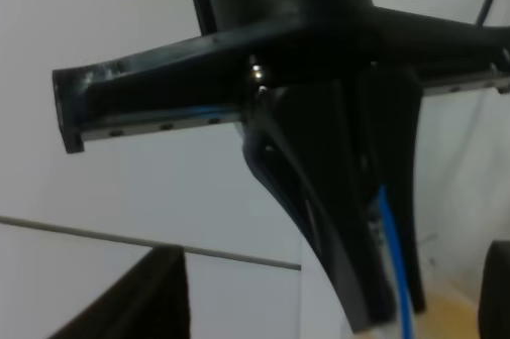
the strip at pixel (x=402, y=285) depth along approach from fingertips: 5 cm
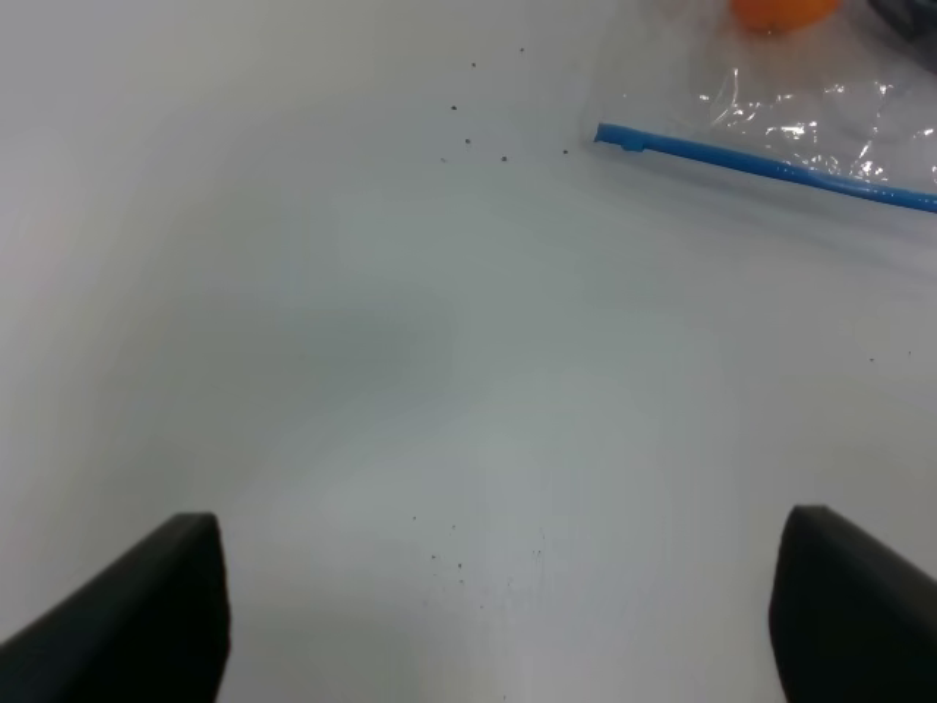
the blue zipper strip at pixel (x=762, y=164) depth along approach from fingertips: 38 cm
